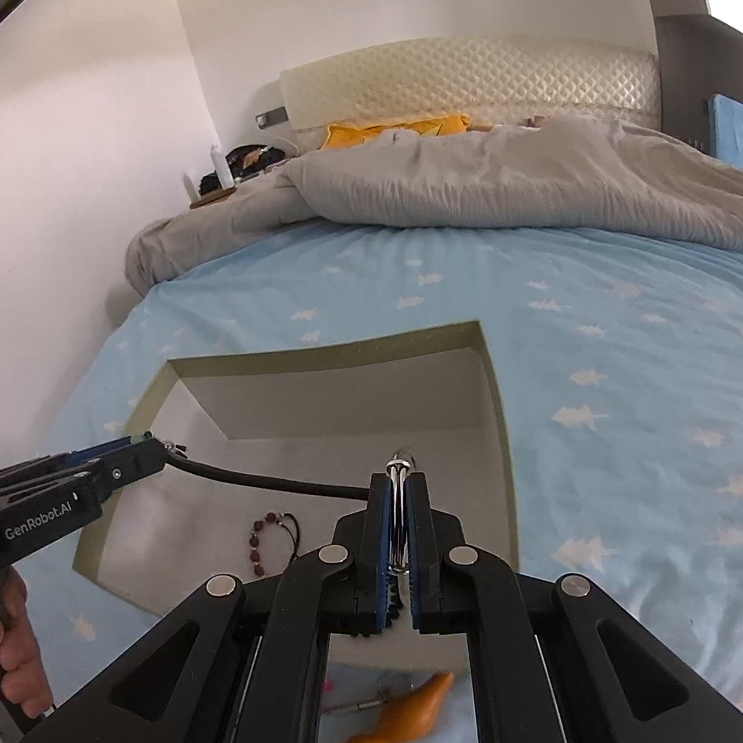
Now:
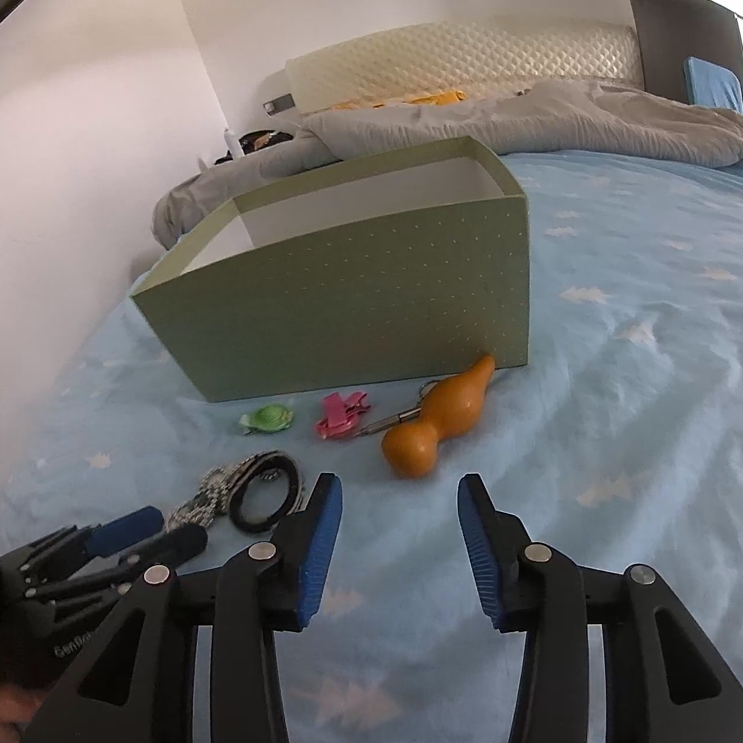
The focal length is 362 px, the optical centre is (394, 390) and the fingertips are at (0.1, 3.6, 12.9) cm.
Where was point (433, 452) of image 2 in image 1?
out of view
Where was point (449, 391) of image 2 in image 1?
[406, 714]
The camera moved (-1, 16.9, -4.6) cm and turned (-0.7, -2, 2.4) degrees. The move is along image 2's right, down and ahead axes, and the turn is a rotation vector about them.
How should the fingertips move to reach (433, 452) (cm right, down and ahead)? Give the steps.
Same point in image 1: out of view, so can't triangulate
Depth by eye: about 16.5 cm
Right of the camera = (x - centre x) * depth / focal length = (433 - 394) * 16.5 / 362 = 1.8 cm
Down from the camera = (y - centre y) * depth / focal length = (452 - 390) * 16.5 / 362 = 2.8 cm
From the fingertips = (right, down, depth) - fingertips = (1.8, 2.8, 16.5) - (0.1, 3.6, 12.9) = (1.7, -0.8, 3.6) cm
Between the fingers? no
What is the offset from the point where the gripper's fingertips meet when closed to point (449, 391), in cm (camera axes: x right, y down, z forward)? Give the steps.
Same point in image 1: (406, 714)
Lens distortion: too large to triangulate
Depth by eye: about 18.0 cm
Right of the camera = (x - centre x) * depth / focal length = (449 - 394) * 18.0 / 362 = 2.7 cm
Down from the camera = (y - centre y) * depth / focal length = (391 - 390) * 18.0 / 362 = 0.0 cm
From the fingertips = (right, down, depth) - fingertips = (2.7, 0.0, 18.0) - (0.1, 3.6, 12.9) = (2.6, -3.6, 5.1) cm
Between the fingers? no
